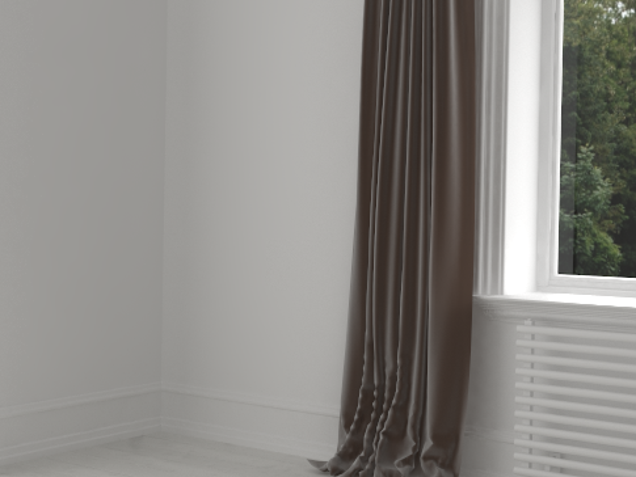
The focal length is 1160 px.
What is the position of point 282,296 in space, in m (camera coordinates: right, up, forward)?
(-0.14, -0.23, 4.64)

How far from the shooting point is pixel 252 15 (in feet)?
15.4

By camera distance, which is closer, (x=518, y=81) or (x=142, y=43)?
(x=518, y=81)

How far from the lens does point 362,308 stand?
4.31m

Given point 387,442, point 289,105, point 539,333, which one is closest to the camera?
point 539,333

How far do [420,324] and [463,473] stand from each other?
22.1 inches

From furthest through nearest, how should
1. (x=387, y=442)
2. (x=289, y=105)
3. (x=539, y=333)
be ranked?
(x=289, y=105)
(x=387, y=442)
(x=539, y=333)

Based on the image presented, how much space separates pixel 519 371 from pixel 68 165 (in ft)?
6.11

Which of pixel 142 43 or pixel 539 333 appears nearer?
pixel 539 333

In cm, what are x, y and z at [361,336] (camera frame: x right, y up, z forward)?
(16, -36, 433)

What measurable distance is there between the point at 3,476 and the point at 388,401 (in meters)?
1.41

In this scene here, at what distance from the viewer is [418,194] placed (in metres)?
4.17

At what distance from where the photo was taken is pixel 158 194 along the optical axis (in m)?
4.93

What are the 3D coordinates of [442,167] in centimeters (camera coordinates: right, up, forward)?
(43, 25, 410)

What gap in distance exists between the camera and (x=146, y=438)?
480 centimetres

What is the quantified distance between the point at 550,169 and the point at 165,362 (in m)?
1.79

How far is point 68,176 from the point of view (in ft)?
14.7

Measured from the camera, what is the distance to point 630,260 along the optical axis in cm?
426

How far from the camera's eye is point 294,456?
457 cm

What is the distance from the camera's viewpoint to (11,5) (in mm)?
4200

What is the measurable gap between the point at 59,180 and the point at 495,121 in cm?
165

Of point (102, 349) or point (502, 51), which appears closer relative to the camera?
point (502, 51)

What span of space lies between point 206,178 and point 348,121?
2.36ft
